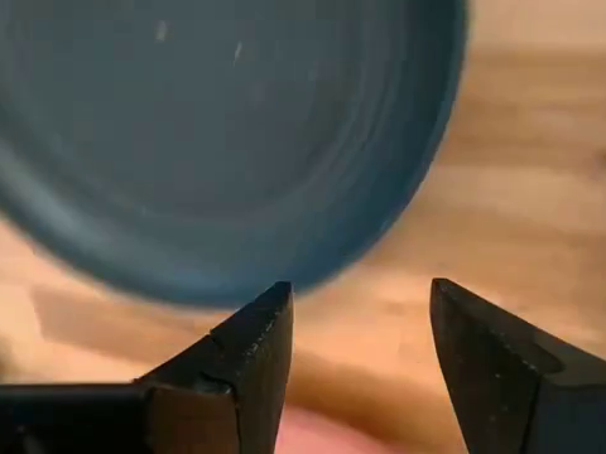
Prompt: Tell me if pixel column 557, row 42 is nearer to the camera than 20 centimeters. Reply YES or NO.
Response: YES.

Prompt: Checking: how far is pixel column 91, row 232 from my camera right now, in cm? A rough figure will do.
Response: 19 centimeters.

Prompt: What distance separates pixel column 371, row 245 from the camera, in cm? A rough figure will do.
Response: 15 centimeters.

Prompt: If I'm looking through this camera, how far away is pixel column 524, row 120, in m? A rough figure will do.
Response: 0.12 meters.

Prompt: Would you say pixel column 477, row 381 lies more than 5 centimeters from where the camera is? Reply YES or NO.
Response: YES.

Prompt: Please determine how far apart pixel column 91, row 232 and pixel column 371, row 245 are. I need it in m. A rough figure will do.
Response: 0.13 meters.

